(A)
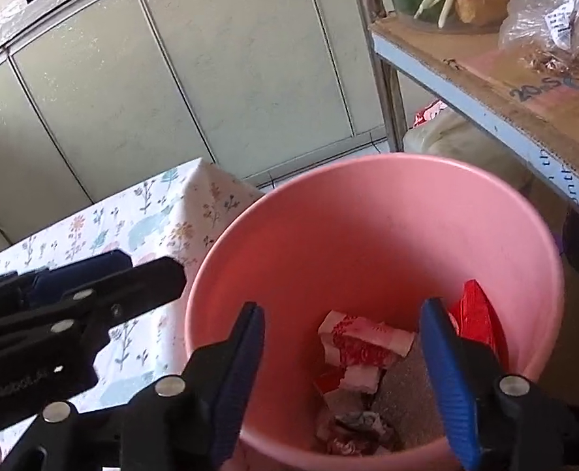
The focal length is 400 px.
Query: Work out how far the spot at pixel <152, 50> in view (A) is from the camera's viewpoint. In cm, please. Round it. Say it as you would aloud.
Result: eighty-seven centimetres
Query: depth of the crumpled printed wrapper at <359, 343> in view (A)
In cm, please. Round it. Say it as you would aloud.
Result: thirty-five centimetres
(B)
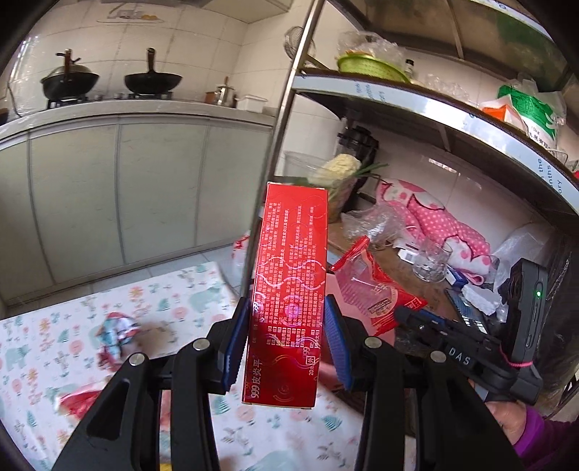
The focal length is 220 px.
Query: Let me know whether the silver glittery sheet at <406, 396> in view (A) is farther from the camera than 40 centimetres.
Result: no
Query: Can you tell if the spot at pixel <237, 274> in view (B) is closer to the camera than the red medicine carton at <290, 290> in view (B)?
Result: no
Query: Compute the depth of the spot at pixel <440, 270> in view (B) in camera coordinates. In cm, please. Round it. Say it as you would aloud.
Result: forty-one centimetres
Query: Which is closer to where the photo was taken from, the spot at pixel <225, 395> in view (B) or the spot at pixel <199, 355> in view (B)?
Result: the spot at pixel <199, 355> in view (B)
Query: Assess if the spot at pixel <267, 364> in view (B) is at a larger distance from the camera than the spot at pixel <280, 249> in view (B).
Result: no
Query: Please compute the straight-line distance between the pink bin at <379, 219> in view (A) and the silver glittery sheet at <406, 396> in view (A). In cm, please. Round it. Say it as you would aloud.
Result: fifteen centimetres
